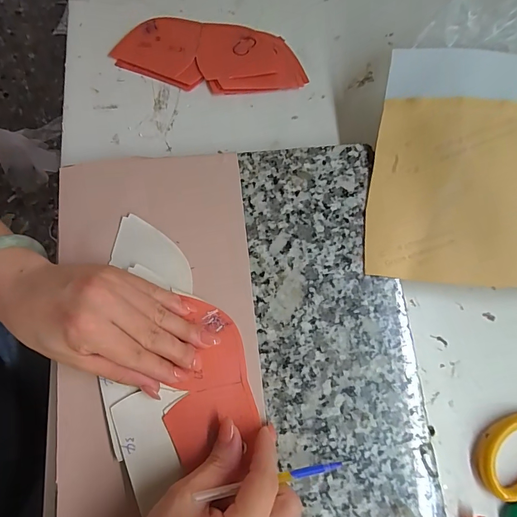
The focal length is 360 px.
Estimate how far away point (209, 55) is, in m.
0.36
